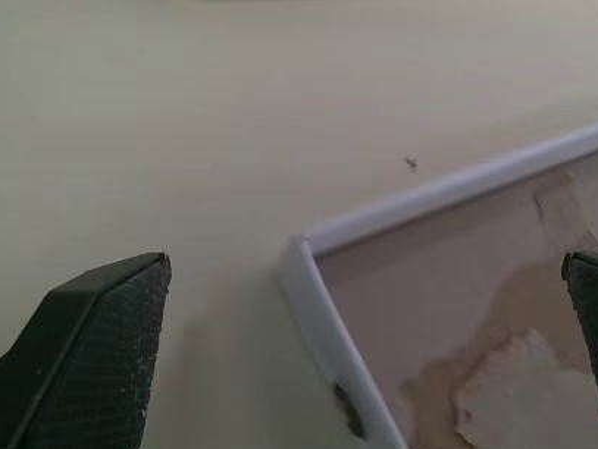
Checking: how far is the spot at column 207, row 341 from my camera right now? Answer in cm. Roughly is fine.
About 12 cm
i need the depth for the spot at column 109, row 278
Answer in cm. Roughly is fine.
About 8 cm
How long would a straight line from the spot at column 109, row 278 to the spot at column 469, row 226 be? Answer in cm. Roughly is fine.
About 11 cm
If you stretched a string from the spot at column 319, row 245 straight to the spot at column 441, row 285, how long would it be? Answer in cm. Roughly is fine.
About 4 cm
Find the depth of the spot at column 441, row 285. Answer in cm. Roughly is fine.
About 15 cm
